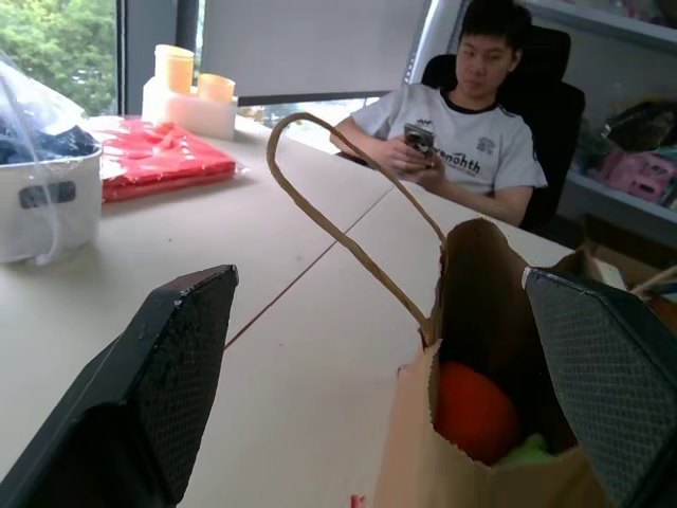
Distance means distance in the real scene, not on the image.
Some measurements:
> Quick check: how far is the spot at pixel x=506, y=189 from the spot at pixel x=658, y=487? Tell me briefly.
Around 1161 millimetres, point to point.
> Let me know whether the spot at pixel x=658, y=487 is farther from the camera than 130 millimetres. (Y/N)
N
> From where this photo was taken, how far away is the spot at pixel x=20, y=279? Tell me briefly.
320 millimetres.
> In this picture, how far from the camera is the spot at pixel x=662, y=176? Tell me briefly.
1373 millimetres.
